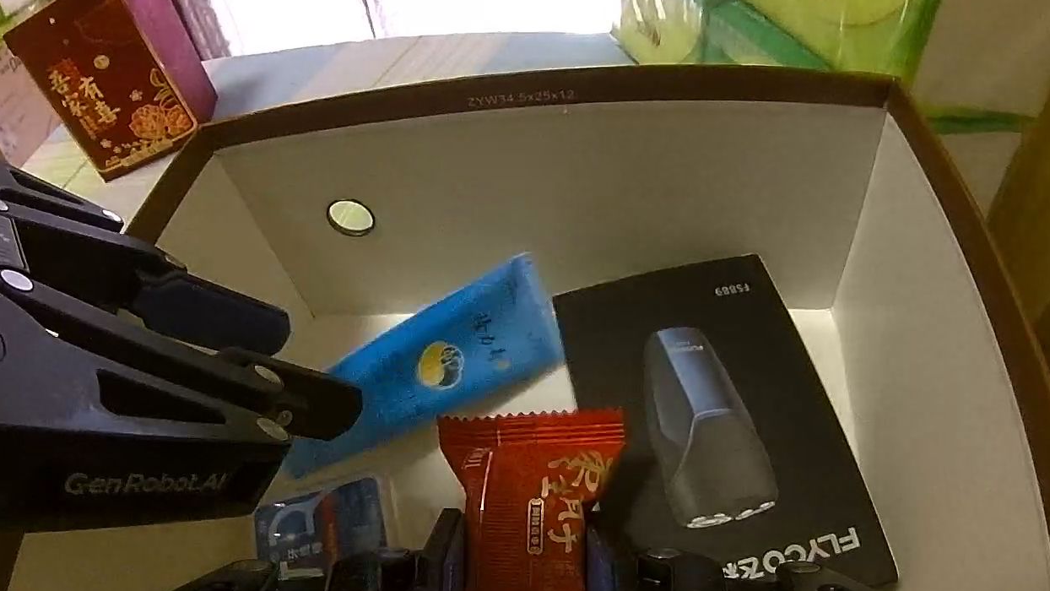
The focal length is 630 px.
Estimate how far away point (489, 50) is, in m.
0.423
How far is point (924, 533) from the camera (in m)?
0.150
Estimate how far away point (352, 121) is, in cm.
19.6
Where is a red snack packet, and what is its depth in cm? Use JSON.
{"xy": [533, 525], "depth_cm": 13.3}
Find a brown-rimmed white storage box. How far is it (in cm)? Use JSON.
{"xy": [543, 98], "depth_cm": 18.4}
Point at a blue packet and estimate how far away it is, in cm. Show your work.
Pixel: (440, 356)
Edges: (390, 330), (434, 417)
Size in the image = √((434 - 390)² + (417 - 330)²) = 97 px
Actual size ≈ 3.7 cm
Distance from the camera = focal length · actual size / size in the image = 630 · 3.7 / 97 = 24.0 cm
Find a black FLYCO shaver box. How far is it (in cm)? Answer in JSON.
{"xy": [710, 415], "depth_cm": 18.4}
